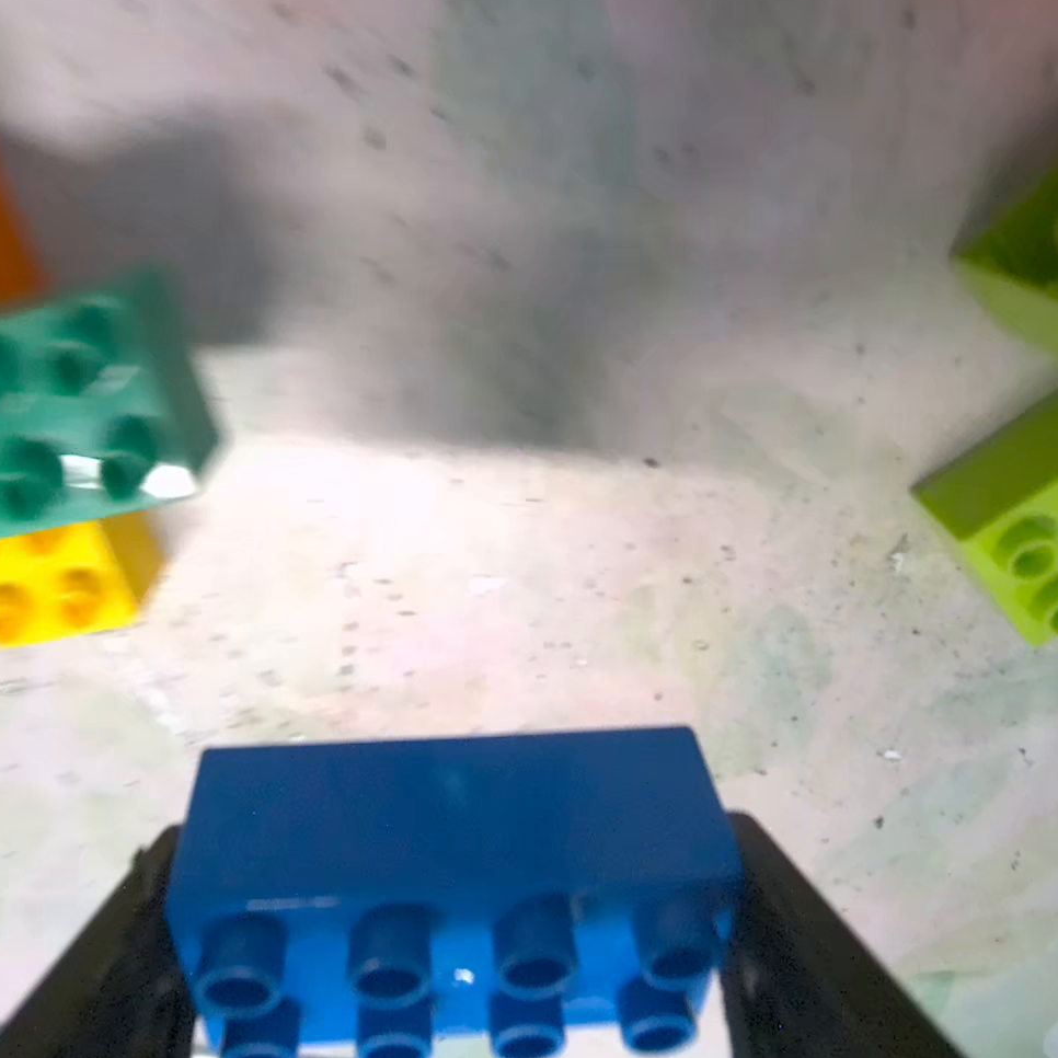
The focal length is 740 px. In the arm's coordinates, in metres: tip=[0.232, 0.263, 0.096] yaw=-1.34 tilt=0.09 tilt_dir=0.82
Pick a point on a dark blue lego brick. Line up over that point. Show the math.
Dark blue lego brick: pixel (448, 806)
Spot straight below the gripper: (444, 848)
Error right in the image ≈ 0.001 m
Error up in the image ≈ 0.012 m
Image right, in the arm's axes = (cos(yaw), sin(yaw)) = (cos(-1.34), sin(-1.34)) = (0.229, -0.973)
Image up, in the arm's axes = (-sin(yaw), cos(yaw)) = (0.973, 0.229)
Move = error right × image right + error up × image up = 0.001 × (0.229, -0.973) + 0.012 × (0.973, 0.229) = (0.012, 0.002) m
New position = tip + move = (0.232, 0.263) + (0.012, 0.002) = (0.244, 0.265) m
Length of the move = √(0.012² + 0.002²) = 0.012 m
Lined up already (within 0.02 m)? 0.012 < 0.02, so yes
